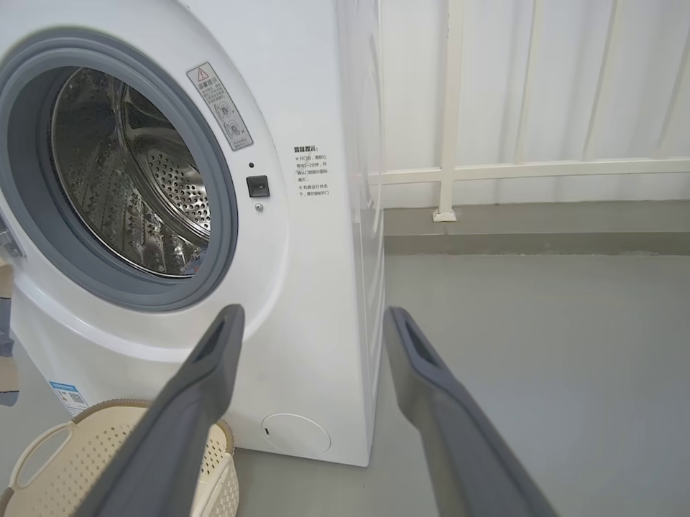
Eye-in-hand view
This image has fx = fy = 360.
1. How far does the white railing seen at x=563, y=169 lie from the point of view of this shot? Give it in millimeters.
1109
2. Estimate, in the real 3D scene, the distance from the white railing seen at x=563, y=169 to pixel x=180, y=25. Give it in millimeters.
1141
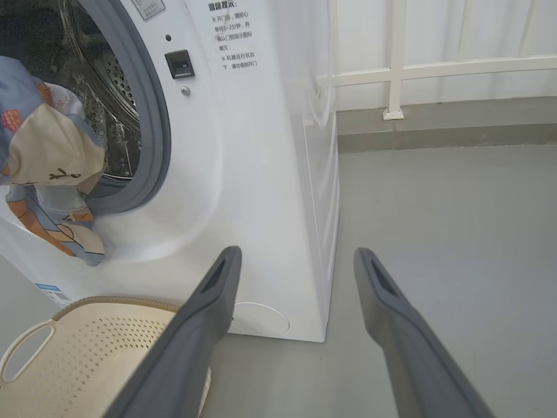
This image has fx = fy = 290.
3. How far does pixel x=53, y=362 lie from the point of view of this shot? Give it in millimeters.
469
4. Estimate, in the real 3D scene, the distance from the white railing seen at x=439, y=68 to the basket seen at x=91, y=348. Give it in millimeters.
1179
